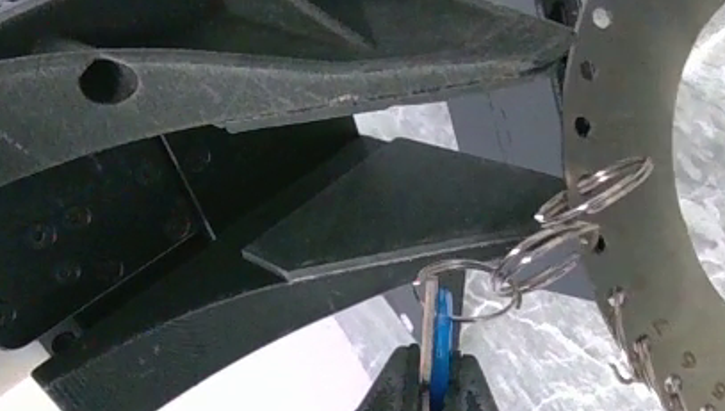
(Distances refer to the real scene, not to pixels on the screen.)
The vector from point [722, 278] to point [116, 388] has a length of 24.1 cm.
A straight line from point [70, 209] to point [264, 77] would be 5.6 cm long.
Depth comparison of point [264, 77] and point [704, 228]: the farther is point [704, 228].
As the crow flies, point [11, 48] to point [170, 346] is 6.5 cm.
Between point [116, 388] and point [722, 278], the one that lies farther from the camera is point [722, 278].
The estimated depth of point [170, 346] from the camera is 17.1 cm.
